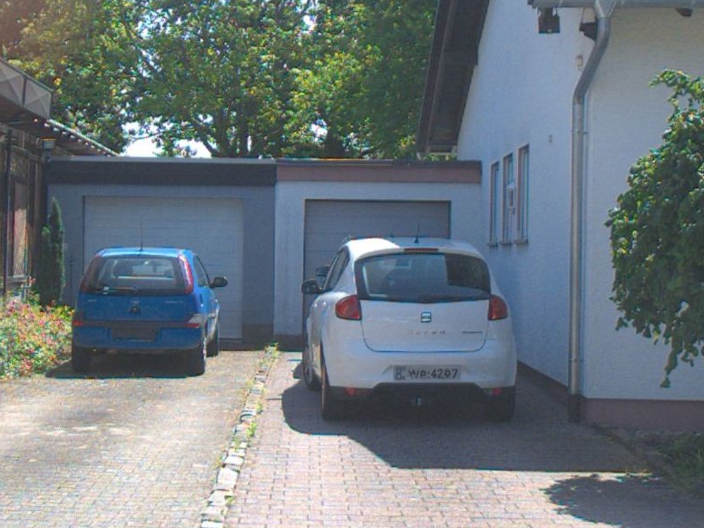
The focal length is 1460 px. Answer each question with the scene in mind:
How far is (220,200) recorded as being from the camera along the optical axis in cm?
2257

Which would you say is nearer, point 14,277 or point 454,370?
point 454,370

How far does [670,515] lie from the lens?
29.4 feet

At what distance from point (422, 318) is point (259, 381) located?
13.3ft

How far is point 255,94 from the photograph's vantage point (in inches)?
1786

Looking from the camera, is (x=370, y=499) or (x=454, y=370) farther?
(x=454, y=370)

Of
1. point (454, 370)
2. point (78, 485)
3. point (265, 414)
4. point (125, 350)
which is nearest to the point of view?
point (78, 485)

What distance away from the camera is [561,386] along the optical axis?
49.6 ft

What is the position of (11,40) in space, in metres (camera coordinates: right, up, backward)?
(-13.12, 8.21, -55.69)

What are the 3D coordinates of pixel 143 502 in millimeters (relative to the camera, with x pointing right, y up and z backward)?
(-1313, -1428, -9153)

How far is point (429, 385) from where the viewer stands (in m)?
12.7

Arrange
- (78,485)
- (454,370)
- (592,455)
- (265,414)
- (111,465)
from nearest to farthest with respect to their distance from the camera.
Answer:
(78,485) → (111,465) → (592,455) → (454,370) → (265,414)

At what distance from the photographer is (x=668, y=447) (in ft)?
36.9

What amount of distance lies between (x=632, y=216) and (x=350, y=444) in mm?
2801

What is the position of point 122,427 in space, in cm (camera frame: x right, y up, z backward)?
(-200, -135, -1262)

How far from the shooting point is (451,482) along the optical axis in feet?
33.0

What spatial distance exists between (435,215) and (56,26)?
82.8 feet

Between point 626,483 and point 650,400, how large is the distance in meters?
3.06

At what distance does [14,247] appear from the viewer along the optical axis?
1968 cm

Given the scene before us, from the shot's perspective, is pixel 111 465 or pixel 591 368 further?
pixel 591 368

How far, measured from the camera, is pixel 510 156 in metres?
19.1

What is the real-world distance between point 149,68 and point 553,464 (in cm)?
4087

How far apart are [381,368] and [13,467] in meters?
3.63
